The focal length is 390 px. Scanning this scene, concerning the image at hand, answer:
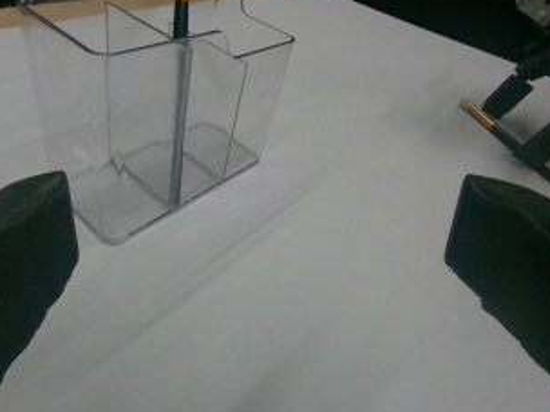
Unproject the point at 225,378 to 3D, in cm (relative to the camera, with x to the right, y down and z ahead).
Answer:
(-2.1, 7.3, 16.5)

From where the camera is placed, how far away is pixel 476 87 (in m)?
0.481

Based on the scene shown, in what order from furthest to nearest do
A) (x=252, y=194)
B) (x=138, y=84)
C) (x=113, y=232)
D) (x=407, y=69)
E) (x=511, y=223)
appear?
(x=407, y=69) > (x=252, y=194) > (x=113, y=232) > (x=138, y=84) > (x=511, y=223)

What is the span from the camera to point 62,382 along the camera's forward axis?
0.478 ft

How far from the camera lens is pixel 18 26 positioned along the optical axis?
0.385 m

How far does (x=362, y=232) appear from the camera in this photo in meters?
0.253

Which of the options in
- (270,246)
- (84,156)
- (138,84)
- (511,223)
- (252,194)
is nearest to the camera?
(511,223)

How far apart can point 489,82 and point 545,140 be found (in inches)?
7.54

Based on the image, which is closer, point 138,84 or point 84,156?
point 138,84

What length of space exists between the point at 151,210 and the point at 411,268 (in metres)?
0.154

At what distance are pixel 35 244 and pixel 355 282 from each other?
0.180 m

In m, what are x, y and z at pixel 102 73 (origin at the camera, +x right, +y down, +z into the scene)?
(-0.062, -0.048, 0.135)

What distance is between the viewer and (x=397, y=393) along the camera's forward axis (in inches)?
7.10

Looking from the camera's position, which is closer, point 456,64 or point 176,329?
point 176,329

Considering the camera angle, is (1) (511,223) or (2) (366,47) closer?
(1) (511,223)

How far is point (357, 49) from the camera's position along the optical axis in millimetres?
498

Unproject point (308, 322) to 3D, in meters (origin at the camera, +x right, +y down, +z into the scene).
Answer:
(0.016, 0.057, 0.196)

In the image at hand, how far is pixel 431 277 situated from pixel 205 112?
0.160 metres

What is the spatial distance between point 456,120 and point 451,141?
0.163 ft

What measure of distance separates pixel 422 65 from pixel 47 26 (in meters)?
0.460

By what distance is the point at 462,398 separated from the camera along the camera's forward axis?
7.35 inches

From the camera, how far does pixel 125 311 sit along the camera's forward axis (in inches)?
6.86

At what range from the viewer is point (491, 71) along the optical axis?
21.00 inches
